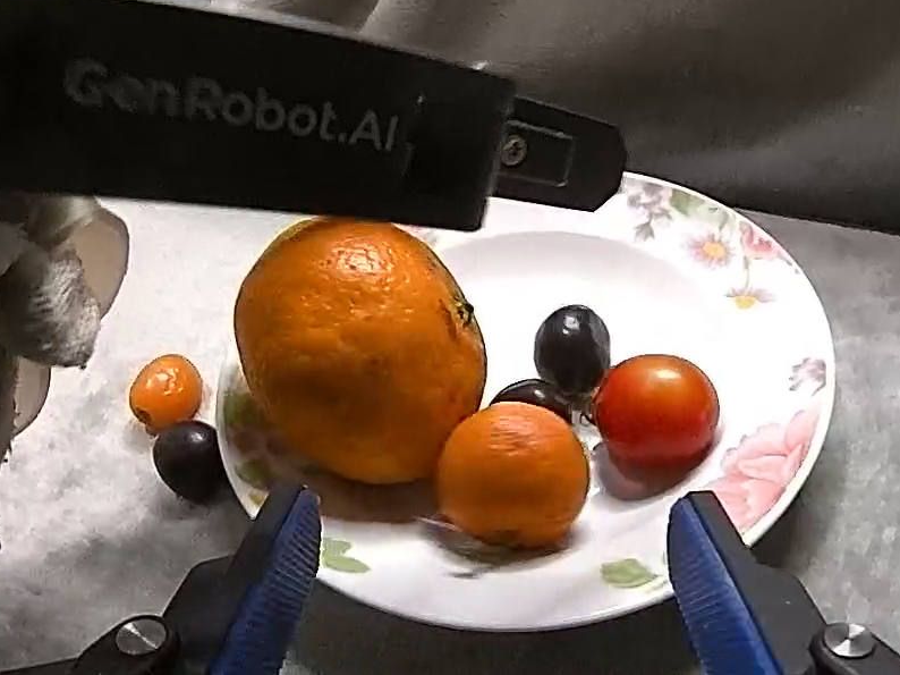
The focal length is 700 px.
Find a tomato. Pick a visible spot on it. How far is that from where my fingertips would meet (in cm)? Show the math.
Where the fingertips would meet: at (494, 515), depth ≈ 12.9 cm
Tomato: at (656, 408), depth ≈ 17.4 cm
Forward = object depth - fingertip depth = 17.4 - 12.9 = 4.5 cm
Right of the fingertips ≈ 4.2 cm
Down from the fingertips ≈ -1.5 cm
Total distance = √(forward² + right² + down²) = √(4.5² + 4.2² + (-1.5)²) = 6.3 cm
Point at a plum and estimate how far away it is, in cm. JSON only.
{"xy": [571, 346], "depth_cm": 20.3}
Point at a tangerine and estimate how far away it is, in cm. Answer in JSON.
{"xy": [512, 477], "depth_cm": 15.5}
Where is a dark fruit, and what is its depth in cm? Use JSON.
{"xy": [189, 458], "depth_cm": 19.4}
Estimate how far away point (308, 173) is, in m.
0.067
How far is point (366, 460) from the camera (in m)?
0.167
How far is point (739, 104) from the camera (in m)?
0.264
